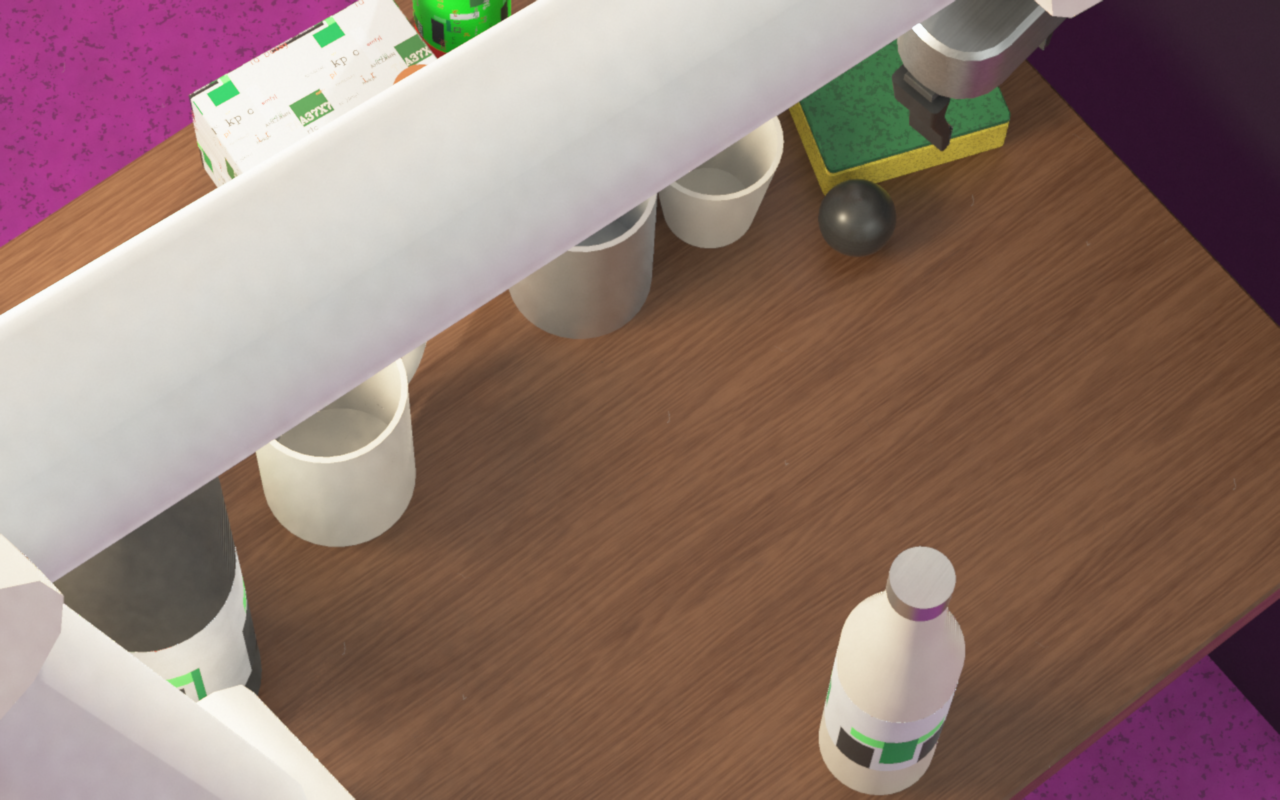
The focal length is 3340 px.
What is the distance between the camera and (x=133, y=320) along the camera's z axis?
1.054 m

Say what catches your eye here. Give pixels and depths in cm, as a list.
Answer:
- bottle (894, 678): 157.1 cm

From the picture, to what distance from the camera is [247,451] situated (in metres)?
1.094

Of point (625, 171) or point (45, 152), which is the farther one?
point (45, 152)

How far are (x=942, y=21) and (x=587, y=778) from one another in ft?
1.577

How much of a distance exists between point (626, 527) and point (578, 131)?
0.643 metres

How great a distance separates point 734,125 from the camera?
1200 mm

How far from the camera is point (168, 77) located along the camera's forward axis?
8.691 ft

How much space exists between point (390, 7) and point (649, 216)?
19.6cm

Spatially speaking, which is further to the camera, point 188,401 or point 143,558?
point 143,558

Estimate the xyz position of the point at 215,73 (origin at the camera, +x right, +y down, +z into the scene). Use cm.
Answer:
(-33.7, -25.9, 265.1)

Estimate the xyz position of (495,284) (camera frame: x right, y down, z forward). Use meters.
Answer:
(-0.049, -0.039, 1.141)

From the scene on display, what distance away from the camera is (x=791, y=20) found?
1201 mm

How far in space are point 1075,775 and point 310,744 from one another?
0.870m

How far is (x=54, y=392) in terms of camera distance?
103.3 centimetres

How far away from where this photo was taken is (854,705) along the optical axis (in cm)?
161.1

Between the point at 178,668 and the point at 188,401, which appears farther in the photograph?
the point at 178,668

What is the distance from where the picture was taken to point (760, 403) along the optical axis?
1799 millimetres
